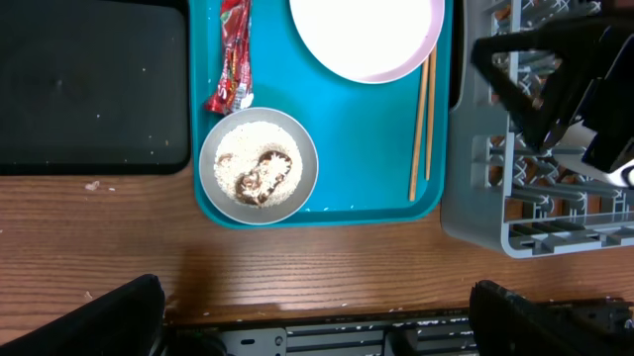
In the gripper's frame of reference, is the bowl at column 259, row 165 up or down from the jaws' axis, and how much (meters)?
down: 0.068 meters

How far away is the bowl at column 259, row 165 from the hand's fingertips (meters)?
about 0.264 meters

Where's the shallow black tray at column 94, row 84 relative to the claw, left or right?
left

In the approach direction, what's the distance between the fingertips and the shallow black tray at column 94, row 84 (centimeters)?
about 26.5 centimeters

